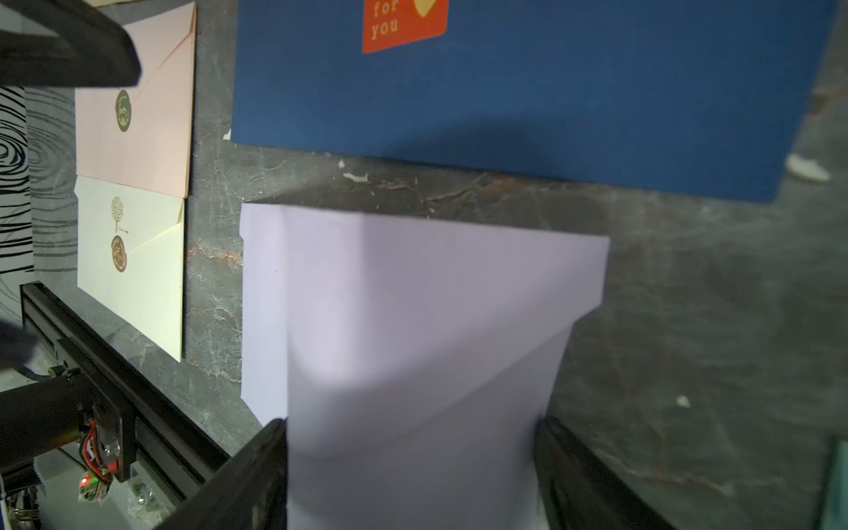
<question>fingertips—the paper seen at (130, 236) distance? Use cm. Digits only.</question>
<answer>28.9</answer>
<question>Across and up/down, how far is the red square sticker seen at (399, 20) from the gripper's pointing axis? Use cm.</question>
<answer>0.8 left, then 11.5 up</answer>
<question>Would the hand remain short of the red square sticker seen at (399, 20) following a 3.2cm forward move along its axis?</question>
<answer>Yes.</answer>
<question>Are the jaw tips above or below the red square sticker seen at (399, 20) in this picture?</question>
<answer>Below.</answer>
